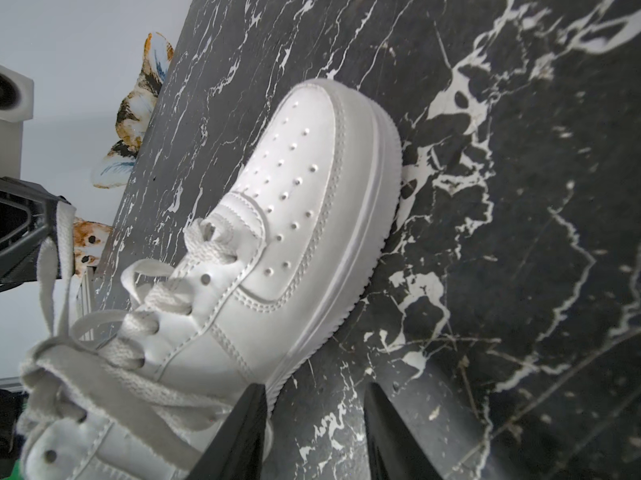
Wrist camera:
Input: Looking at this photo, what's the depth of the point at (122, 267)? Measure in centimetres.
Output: 41 centimetres
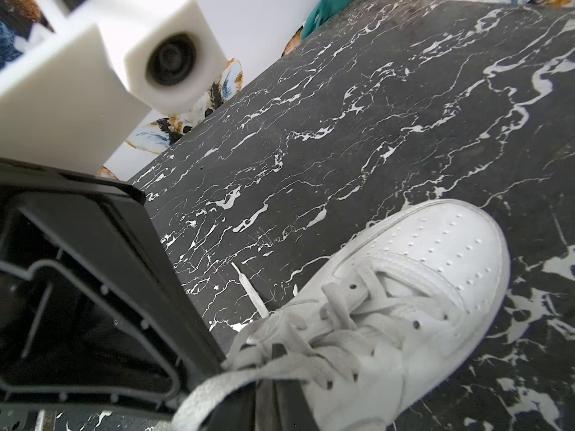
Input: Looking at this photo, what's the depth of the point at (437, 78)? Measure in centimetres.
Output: 31 centimetres
